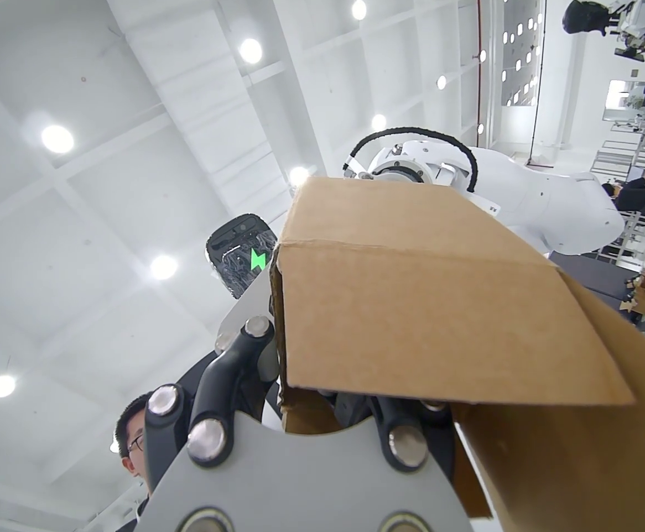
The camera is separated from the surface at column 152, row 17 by 2.4 m.
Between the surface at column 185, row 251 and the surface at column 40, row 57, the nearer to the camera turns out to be the surface at column 40, row 57.
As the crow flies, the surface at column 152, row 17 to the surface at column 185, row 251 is 2.9 m.
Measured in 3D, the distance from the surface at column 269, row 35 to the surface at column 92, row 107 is 2.5 m.
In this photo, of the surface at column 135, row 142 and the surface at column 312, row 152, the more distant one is the surface at column 312, row 152.
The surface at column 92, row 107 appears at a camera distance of 2.7 m.
